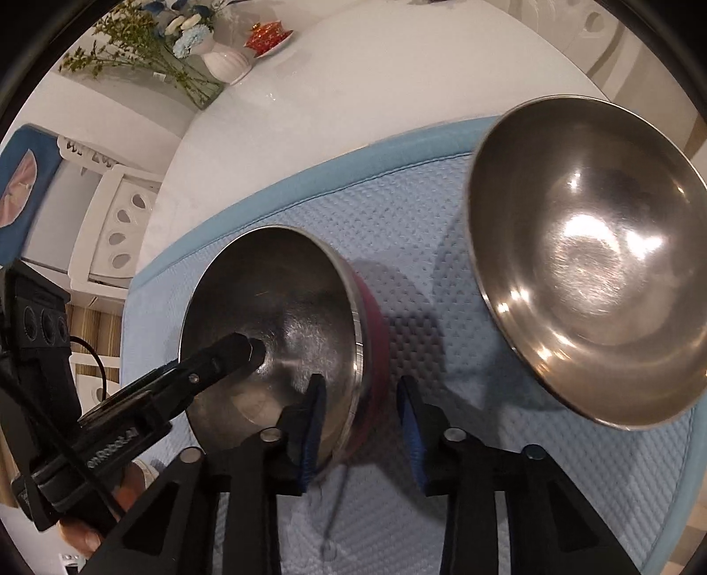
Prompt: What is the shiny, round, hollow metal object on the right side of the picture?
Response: Bowl

Prompt: I'm trying to tell which is farther from the camera, pixel (271, 210) or pixel (309, 287).
Response: Pixel (271, 210).

Prompt: Camera-wise, pixel (411, 392) or pixel (405, 171), which is closer?
Response: Pixel (411, 392).

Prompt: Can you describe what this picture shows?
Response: A black gripper reaches toward a metal bowl with a pinkish outside, next to another metal bowl on a padded cloth covering part of a white table, with flowers and white chairs in the background.

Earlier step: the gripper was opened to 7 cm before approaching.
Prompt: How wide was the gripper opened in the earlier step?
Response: 7 cm

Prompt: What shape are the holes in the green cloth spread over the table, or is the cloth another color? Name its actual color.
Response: Blue

Prompt: Of pixel (175, 268) and pixel (270, 463), which sits deeper in the scene?
Response: Pixel (175, 268).

Prompt: camera to the spot at (588, 266) longer than camera to the mat at (442, 266)?
Response: No.

